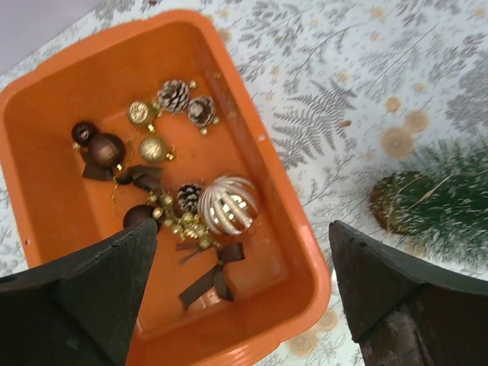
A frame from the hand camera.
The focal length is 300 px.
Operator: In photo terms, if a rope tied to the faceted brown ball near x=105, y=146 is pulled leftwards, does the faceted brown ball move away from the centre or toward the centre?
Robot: away from the centre
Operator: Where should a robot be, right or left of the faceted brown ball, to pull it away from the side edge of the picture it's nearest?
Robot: right
